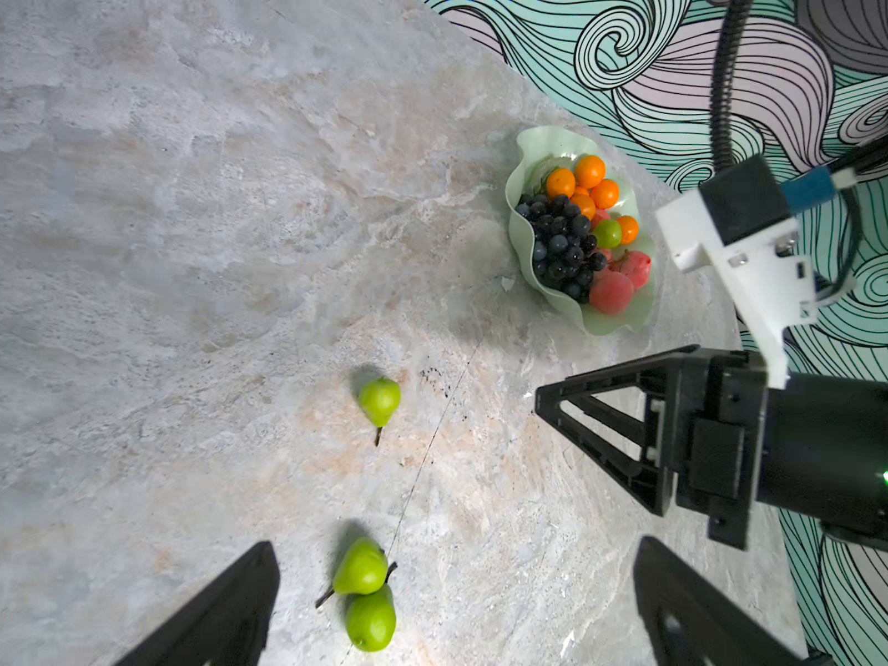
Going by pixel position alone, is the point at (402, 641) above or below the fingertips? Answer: Below
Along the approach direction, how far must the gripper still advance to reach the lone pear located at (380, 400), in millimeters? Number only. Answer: 158
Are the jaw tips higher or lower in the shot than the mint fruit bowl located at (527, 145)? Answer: Lower
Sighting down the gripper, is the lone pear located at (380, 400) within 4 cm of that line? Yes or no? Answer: No
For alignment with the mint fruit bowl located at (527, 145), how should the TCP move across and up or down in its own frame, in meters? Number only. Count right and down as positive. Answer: 0.077, -0.085
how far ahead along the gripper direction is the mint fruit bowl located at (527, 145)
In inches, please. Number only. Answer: 14.4
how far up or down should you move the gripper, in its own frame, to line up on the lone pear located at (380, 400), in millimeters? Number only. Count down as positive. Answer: 65
